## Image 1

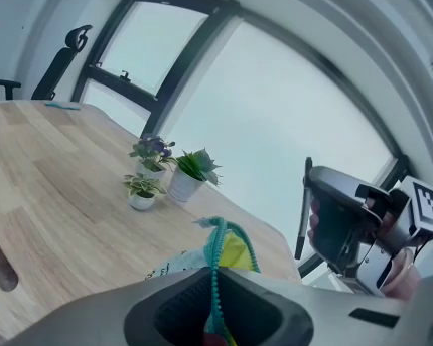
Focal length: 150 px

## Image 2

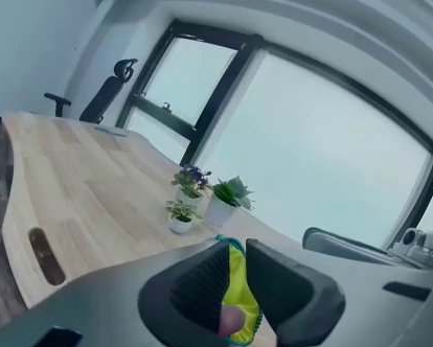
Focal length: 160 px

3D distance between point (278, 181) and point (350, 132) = 23.9 inches.
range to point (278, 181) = 40.3 inches.
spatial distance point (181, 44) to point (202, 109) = 29.5 inches.
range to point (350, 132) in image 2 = 31.9 inches.
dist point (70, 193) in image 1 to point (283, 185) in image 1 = 43.6 inches.
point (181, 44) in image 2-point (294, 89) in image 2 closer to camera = Point (294, 89) in image 2.
